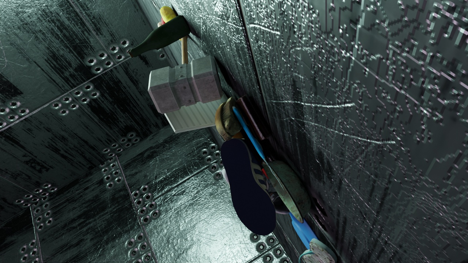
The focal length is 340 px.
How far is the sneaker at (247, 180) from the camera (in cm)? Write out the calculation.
Edge pixels: (234, 138), (262, 235)
True size parallel to the image plane: about 24.5 cm
Size in pixels = sqrt((262 - 234)^2 + (235 - 138)^2) = 101 px
Depth = focal length * true size / size in pixels = 340 * 24.5 / 101 = 82.5 cm
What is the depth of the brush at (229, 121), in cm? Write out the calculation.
Edge pixels: (230, 97), (241, 138)
True size parallel to the image plane: about 9.9 cm
Size in pixels = sqrt((241 - 230)^2 + (138 - 97)^2) = 42 px
Depth = focal length * true size / size in pixels = 340 * 9.9 / 42 = 80.1 cm
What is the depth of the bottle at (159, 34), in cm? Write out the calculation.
Edge pixels: (130, 56), (188, 23)
True size parallel to the image plane: about 17.9 cm
Size in pixels = sqrt((188 - 130)^2 + (56 - 23)^2) = 67 px
Depth = focal length * true size / size in pixels = 340 * 17.9 / 67 = 90.8 cm
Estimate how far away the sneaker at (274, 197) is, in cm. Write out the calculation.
Edge pixels: (221, 171), (290, 212)
True size parallel to the image plane: about 22.6 cm
Size in pixels = sqrt((290 - 221)^2 + (212 - 171)^2) = 80 px
Depth = focal length * true size / size in pixels = 340 * 22.6 / 80 = 96.1 cm
